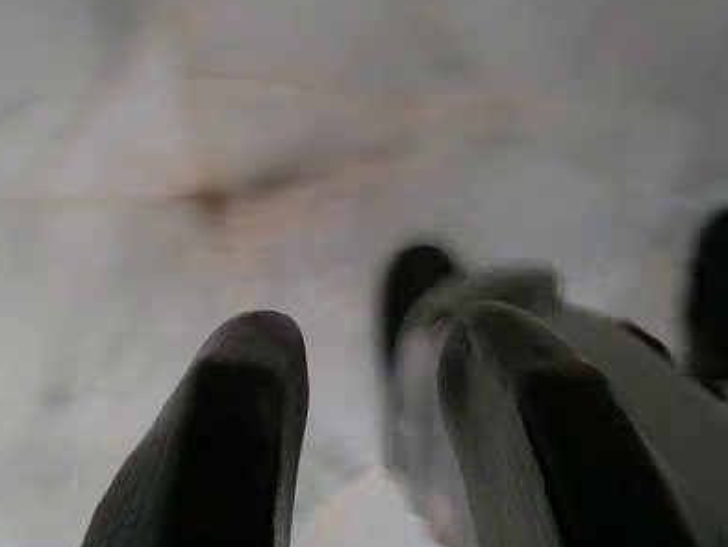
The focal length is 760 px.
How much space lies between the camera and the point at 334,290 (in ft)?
2.032

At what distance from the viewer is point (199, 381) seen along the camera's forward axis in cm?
7.2

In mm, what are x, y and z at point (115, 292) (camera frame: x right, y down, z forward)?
(-210, 16, 618)

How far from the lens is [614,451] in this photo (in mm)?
67

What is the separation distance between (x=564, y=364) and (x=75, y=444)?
640 mm

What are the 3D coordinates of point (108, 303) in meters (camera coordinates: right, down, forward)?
(-0.217, 0.025, 0.620)

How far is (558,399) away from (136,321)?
59.0 cm

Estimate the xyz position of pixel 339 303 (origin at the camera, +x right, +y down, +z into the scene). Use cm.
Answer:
(-2.1, 2.5, 62.1)

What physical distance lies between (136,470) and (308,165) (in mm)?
546

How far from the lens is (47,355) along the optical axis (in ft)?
2.059

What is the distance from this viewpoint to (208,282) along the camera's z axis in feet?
2.024

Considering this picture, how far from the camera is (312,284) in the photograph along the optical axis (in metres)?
0.618

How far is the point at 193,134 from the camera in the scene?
598 millimetres

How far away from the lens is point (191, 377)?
73 millimetres

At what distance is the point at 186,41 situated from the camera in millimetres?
590
